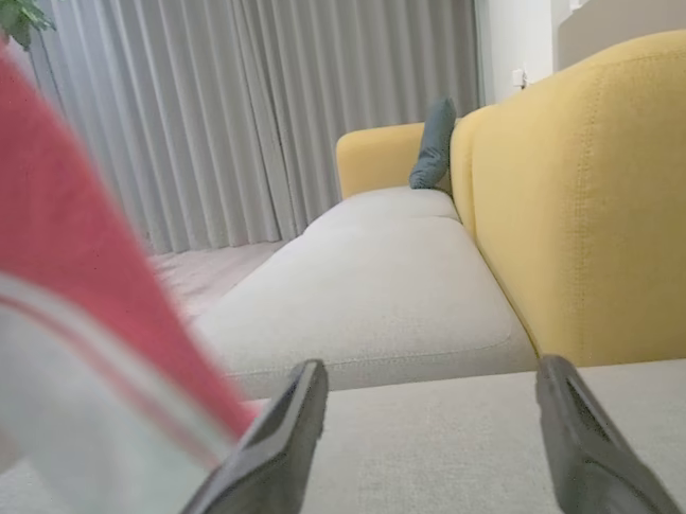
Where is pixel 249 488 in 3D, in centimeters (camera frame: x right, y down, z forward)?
(-1.4, 3.5, 7.7)

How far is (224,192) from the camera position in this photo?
160.31 inches

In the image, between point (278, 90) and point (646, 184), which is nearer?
point (646, 184)

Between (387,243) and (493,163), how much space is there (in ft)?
0.99

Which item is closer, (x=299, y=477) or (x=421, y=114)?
(x=299, y=477)

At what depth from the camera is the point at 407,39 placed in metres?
3.71

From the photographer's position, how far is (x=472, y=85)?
3.70m

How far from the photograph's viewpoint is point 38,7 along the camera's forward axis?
10.903 ft

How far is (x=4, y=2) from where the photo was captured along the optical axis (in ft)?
10.41

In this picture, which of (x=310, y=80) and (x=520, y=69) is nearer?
(x=520, y=69)

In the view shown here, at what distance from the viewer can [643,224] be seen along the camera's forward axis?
1.729ft

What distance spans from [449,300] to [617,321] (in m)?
0.28

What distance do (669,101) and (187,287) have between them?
2.70 m

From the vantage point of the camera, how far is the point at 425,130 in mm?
2593

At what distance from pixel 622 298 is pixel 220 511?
579 mm

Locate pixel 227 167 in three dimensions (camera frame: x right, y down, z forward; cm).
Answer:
(-80.6, -61.9, 403.5)

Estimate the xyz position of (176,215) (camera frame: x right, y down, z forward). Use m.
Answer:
(-1.204, -0.285, 4.153)

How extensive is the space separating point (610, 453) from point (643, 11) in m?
1.24

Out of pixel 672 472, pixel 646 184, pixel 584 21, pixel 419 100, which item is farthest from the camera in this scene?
pixel 419 100

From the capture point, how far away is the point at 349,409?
443 mm

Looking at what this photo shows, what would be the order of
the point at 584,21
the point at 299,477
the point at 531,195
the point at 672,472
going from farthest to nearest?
the point at 584,21
the point at 531,195
the point at 672,472
the point at 299,477

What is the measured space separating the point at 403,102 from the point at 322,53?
2.038ft

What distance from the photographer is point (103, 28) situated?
12.984ft
